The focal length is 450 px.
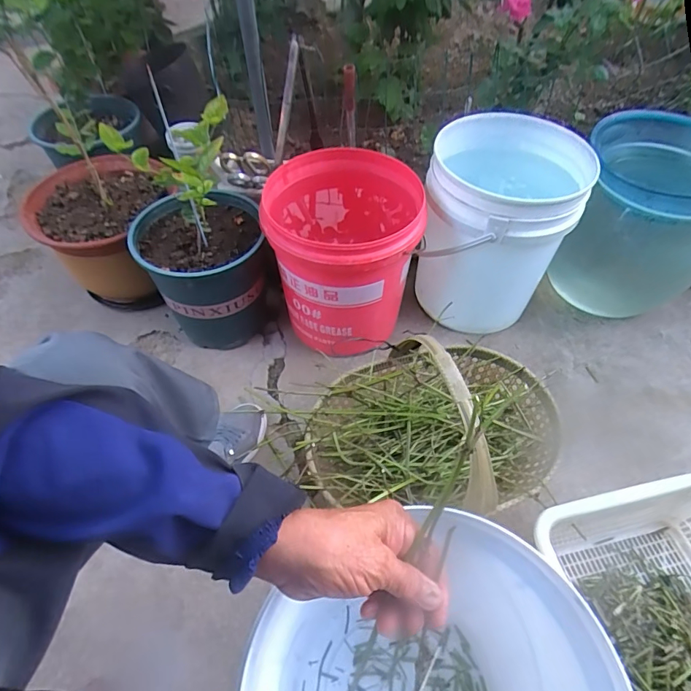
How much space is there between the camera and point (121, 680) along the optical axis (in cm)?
64.1

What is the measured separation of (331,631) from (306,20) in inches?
71.84

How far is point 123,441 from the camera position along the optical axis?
30.3cm

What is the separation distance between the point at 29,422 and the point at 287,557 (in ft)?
0.608

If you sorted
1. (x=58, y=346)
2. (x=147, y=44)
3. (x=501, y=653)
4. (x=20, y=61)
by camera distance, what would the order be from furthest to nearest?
(x=147, y=44) → (x=20, y=61) → (x=501, y=653) → (x=58, y=346)

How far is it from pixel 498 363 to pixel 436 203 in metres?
0.322

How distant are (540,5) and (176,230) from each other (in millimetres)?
1207

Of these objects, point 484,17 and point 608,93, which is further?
point 484,17

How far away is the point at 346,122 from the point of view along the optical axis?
93.3 cm

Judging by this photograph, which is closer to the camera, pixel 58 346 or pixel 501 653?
pixel 58 346

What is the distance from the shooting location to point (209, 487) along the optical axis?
29.7cm

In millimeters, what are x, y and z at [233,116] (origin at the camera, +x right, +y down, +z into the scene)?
(-312, -640, 1251)

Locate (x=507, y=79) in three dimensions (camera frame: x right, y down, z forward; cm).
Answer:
(35.5, -58.2, 98.3)

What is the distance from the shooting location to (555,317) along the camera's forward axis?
105.5cm

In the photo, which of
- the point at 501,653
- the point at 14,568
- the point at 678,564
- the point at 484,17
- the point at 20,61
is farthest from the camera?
the point at 484,17

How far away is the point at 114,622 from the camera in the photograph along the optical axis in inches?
26.95

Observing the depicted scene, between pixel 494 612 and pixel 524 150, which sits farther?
pixel 524 150

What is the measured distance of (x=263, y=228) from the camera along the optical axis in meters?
0.783

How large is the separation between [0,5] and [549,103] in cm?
137.4

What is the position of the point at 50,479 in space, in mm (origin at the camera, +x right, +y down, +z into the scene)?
(-187, 85, 284)

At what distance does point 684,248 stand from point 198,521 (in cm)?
102.4

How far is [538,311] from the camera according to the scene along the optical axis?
1.074m

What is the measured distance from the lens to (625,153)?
956 mm
